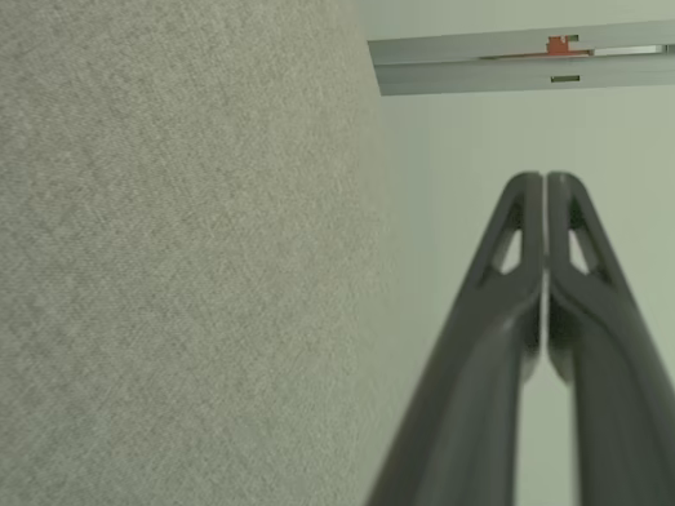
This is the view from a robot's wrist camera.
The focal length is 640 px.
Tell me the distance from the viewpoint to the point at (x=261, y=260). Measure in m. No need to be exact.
Depth: 0.29 m.
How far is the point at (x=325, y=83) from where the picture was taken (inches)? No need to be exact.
The depth is 14 in.
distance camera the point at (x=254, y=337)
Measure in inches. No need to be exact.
11 in from the camera.
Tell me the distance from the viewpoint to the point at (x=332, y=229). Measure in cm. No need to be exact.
Roughly 35 cm from the viewpoint.
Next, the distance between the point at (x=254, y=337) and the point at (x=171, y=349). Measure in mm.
About 51 mm apart.
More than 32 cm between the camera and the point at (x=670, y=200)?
yes
